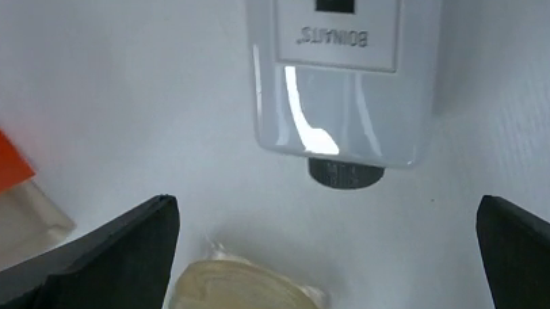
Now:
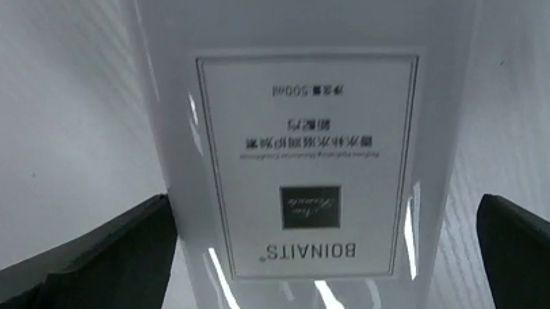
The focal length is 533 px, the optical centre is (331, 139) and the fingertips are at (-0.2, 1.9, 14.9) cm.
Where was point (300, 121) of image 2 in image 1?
out of view
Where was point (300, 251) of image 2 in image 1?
[326, 36]
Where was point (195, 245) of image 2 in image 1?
[255, 28]
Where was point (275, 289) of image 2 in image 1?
[307, 76]
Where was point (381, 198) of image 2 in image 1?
out of view
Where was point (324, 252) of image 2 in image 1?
[343, 39]
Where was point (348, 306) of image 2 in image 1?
[361, 107]
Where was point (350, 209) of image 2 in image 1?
out of view
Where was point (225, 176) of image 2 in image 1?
out of view
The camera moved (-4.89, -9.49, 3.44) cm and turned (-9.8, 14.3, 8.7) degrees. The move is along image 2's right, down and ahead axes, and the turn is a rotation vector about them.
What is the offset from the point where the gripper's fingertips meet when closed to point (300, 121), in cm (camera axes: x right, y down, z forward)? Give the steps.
In image 1: out of view, so can't triangulate
Depth by eye ≈ 12.0 cm
Right of the camera = (x - centre x) × depth / focal length = (300 - 331) × 12.0 / 533 = -0.7 cm
Down from the camera = (y - centre y) × depth / focal length = (121 - 139) × 12.0 / 533 = -0.4 cm
From the fingertips = (right, down, depth) - fingertips = (-0.7, -0.4, 12.0) - (-0.2, 1.9, 14.9) = (-0.5, -2.3, -2.9) cm
Between the fingers? no
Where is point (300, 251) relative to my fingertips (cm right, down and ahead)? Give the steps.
In image 1: (326, 36)
Lens distortion: small
Without the rotation = (326, 36) rotated by (9.8, -14.3, -8.7) degrees = (162, -56)
Shift in y = -56 - 251 = -307 px
Pixels from centre = -56 - 139 = -195 px
Depth = (focal length × move down - pixels from centre × move ahead) / shift = (533 × (-9.49) - (-195) × 3.44) / (-307) = (-5058.17 - (-670.8)) / (-307) = -4387.37 / (-307) = 14.3 cm
Right of the camera = (x - centre x) × depth / focal length = (300 - 331) × 14.3 / 533 = -0.8 cm
Down from the camera = (y - centre y) × depth / focal length = (251 - 139) × 14.3 / 533 = 3.0 cm
From the fingertips = (right, down, depth) - fingertips = (-0.8, 3.0, 14.3) - (-0.2, 1.9, 14.9) = (-0.6, 1.1, -0.6) cm
Between the fingers? yes
